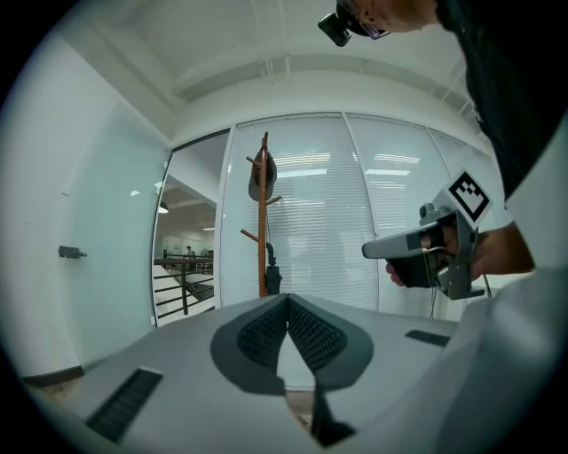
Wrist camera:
Q: Is it the umbrella at (272, 279) or pixel (387, 290) that's closer to the camera?
A: It's the umbrella at (272, 279).
Q: What distance is pixel (397, 151) from the camera at?
A: Around 33.0 in.
Q: Depth estimate for pixel (224, 269), please.
A: It's roughly 34.0 in from the lens.
Q: Along the viewing direction, how far away is pixel (322, 148)?
A: Looks like 36.4 in.
Q: Is pixel (334, 293) or is pixel (192, 158) the farther one from the camera?
A: Pixel (192, 158), by depth.
Q: what is distance between the umbrella at (272, 279) and pixel (334, 293)
A: My estimate is 17.8 in.
